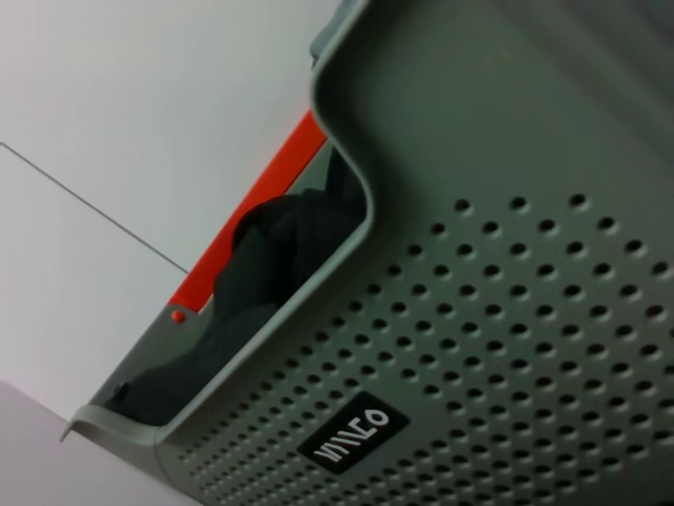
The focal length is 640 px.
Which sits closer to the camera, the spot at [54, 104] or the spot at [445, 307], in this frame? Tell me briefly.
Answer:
Looks like the spot at [445, 307].
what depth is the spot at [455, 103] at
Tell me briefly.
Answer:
About 15.9 centimeters.
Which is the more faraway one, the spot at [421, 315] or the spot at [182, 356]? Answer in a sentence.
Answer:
The spot at [182, 356] lies farther out.
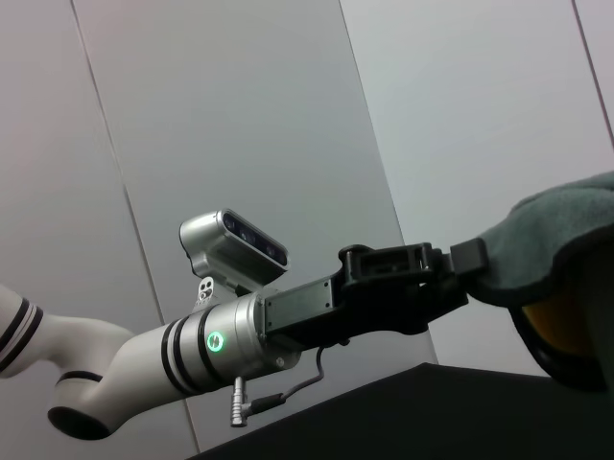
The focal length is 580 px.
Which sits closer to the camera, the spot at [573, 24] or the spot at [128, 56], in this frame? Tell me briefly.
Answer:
Looks like the spot at [573, 24].
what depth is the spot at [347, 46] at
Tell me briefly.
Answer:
About 89.4 centimeters.
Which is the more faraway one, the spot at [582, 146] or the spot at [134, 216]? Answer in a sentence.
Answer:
The spot at [134, 216] lies farther out.
